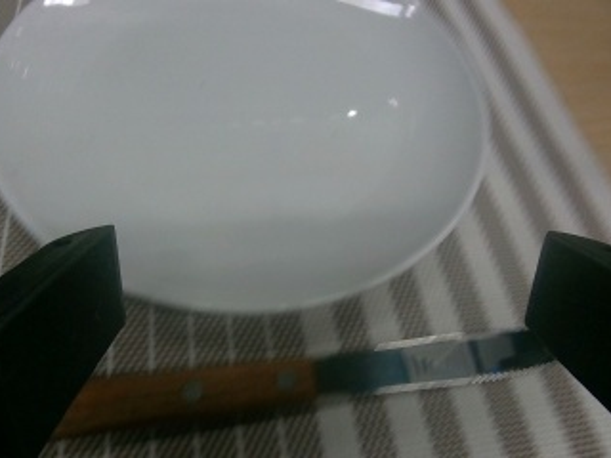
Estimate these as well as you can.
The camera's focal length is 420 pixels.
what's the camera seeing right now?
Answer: A white plate and a wooden-handled knife lie on a striped cloth, with two black gripper fingers at the sides of the frame.
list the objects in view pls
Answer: plate, knife, striped cloth, gripper fingers
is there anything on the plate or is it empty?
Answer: The visible part of the plate is empty.
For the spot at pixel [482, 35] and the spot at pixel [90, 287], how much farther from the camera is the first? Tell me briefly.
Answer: The gap is 16.1 cm.
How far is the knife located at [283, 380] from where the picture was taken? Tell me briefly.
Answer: 12.4 cm or so.
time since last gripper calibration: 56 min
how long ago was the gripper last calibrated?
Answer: The gripper was last calibrated 56 min ago.
